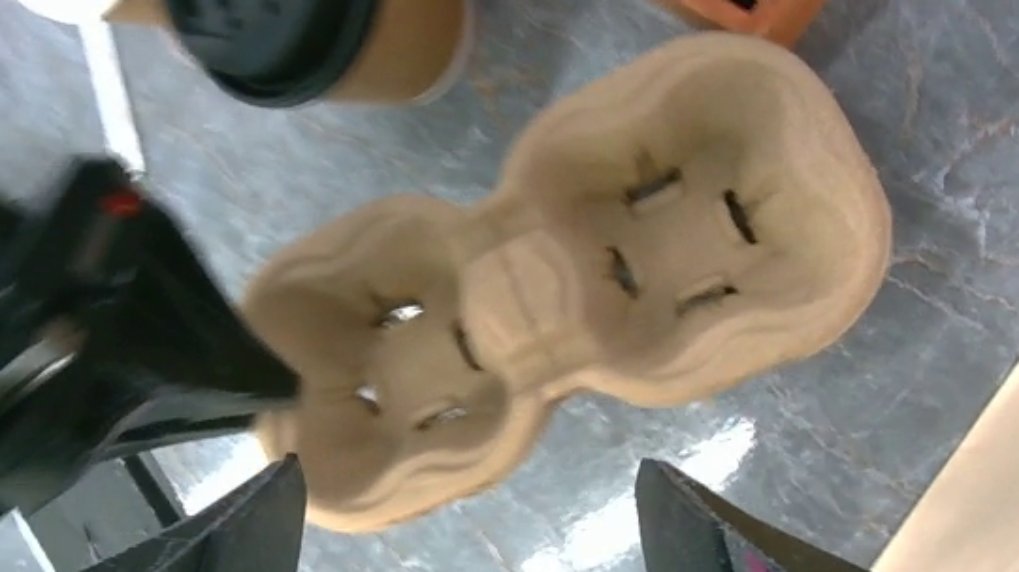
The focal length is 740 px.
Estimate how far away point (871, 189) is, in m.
0.20
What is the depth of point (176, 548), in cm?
9.8
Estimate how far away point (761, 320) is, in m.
0.21
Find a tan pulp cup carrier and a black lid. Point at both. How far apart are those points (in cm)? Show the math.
Tan pulp cup carrier: at (680, 232), depth ≈ 25.1 cm
Black lid: at (270, 2), depth ≈ 23.0 cm
Difference across the image ≈ 15.1 cm
Depth difference = 25.1 - 23.0 = 2.1 cm
Straight-line distance = sqrt(difference across the image^2 + depth difference^2) = sqrt(15.1^2 + 2.1^2) = 15.2 cm
